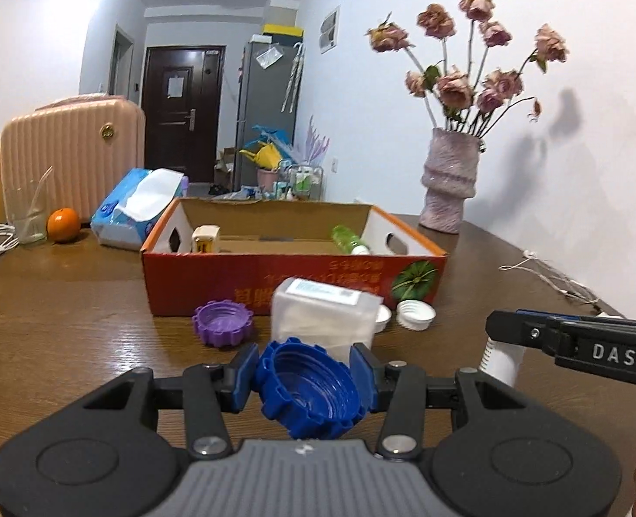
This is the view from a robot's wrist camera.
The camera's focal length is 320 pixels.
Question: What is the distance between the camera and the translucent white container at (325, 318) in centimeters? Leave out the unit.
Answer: 24.5

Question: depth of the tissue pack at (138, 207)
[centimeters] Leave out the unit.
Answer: 42.2

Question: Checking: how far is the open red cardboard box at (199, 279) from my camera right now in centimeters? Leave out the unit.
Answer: 29.0

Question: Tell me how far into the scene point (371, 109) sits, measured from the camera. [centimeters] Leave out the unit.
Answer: 152.9

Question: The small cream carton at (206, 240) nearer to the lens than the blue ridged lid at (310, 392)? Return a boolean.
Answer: False

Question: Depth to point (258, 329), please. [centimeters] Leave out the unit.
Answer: 30.4

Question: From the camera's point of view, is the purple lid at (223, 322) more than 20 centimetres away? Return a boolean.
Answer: True

